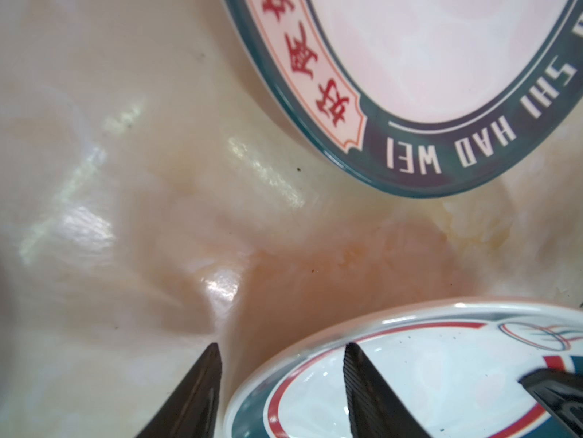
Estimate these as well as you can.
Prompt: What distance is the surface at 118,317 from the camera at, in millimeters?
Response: 85 mm

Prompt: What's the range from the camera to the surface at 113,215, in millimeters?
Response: 74 mm

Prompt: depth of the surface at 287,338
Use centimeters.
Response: 12.0 cm

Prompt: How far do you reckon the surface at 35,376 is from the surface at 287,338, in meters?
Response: 0.093 m

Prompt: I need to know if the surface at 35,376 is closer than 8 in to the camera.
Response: yes

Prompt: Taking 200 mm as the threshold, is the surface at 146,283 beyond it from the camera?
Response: no

